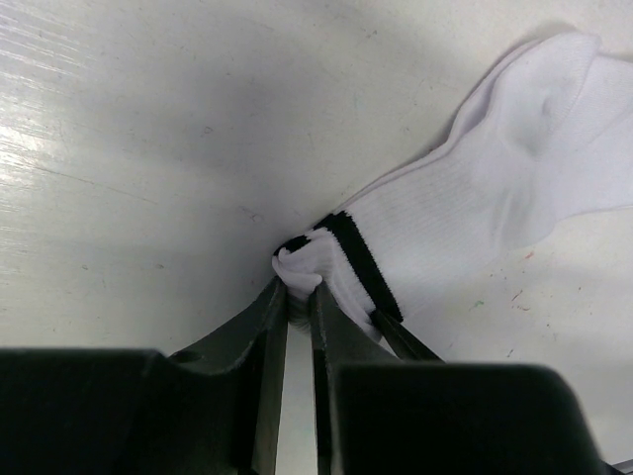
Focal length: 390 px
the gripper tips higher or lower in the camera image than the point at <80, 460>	higher
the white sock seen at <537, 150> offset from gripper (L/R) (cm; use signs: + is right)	+10.7
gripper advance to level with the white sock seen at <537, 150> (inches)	2.5
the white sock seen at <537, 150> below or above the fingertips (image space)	above
